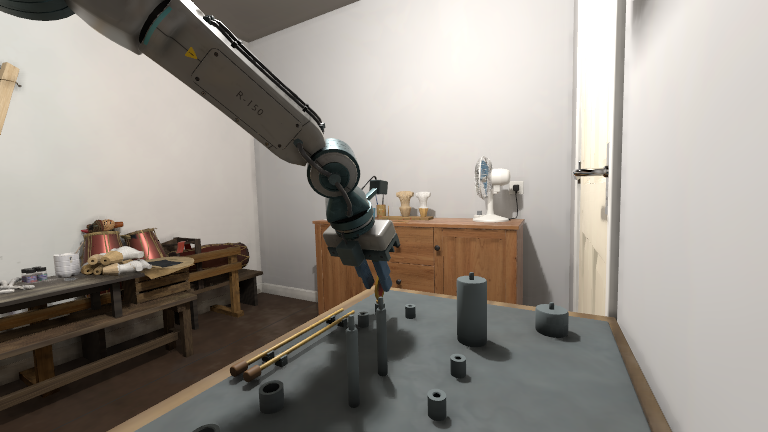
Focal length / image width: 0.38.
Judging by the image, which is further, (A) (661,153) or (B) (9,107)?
(B) (9,107)

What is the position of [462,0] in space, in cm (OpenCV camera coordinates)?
(52.3, -143.6, 205.7)

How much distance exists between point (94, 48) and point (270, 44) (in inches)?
51.73

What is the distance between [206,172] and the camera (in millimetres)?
2682

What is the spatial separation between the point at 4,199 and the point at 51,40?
974 mm

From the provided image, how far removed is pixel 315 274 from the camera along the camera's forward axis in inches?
112.40

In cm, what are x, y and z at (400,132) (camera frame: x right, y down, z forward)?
(12.5, -63.4, 234.2)

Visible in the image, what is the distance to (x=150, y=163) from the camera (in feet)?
7.566

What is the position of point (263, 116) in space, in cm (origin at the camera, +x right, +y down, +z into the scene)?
(-14.2, -11.7, 36.4)

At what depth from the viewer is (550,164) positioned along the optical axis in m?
1.888

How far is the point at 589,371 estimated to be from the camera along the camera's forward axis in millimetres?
363

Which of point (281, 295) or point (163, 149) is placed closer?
point (163, 149)

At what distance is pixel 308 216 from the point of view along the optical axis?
2841 millimetres

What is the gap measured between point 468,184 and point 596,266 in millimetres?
1329

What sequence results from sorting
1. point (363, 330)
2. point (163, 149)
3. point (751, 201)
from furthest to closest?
1. point (163, 149)
2. point (363, 330)
3. point (751, 201)

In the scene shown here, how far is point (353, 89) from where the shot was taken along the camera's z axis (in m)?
2.509

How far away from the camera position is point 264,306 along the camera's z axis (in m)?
2.783

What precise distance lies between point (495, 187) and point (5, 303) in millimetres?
2314

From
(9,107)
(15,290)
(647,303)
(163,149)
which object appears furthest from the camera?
(163,149)

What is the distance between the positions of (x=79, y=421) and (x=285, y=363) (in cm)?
175.9

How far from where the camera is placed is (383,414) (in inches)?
11.88

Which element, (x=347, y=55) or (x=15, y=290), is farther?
(x=347, y=55)

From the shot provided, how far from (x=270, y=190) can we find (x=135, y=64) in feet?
4.439
